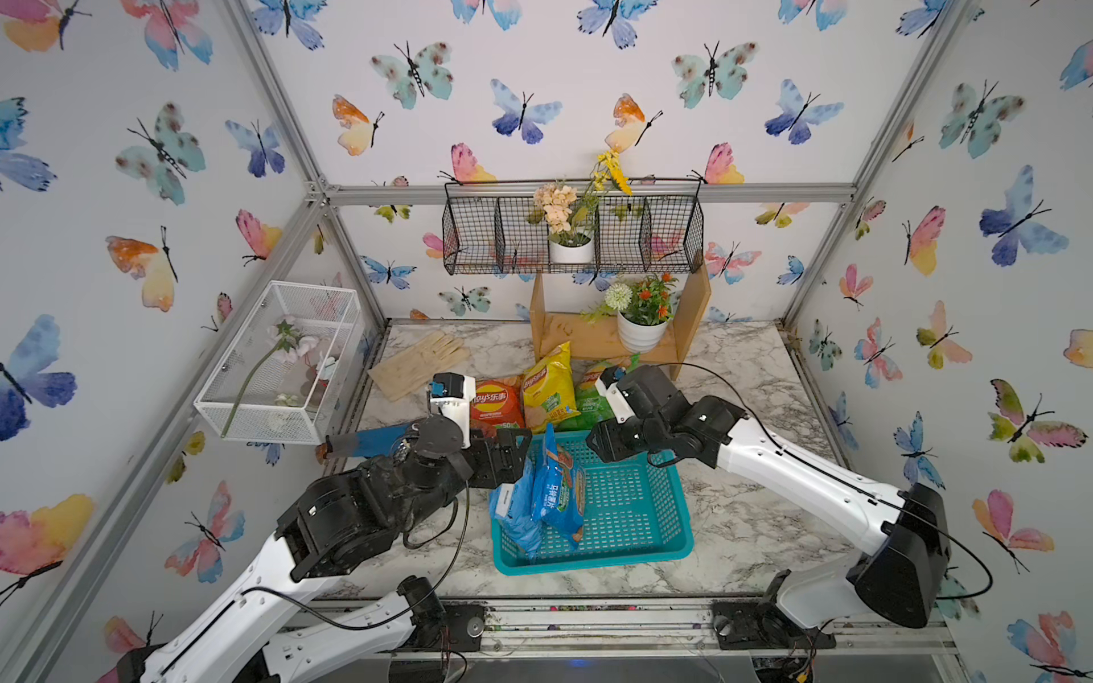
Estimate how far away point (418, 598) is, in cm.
65.9
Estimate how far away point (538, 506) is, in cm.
69.2
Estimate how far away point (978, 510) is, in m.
0.690
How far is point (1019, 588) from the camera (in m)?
0.628
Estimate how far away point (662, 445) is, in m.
0.617
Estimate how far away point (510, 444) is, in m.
0.526
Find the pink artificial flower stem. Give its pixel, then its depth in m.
(290, 343), 0.761 m
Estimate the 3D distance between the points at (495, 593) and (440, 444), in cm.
51.5
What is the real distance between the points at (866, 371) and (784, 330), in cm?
32.2
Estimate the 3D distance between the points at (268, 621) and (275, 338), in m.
0.508
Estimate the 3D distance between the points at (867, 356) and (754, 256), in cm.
35.1
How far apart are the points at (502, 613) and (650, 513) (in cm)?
34.1
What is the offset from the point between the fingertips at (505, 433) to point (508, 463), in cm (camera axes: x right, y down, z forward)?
1.6, 2.0, -9.4
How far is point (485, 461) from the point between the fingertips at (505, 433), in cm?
10.8
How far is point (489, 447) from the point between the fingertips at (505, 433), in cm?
11.0
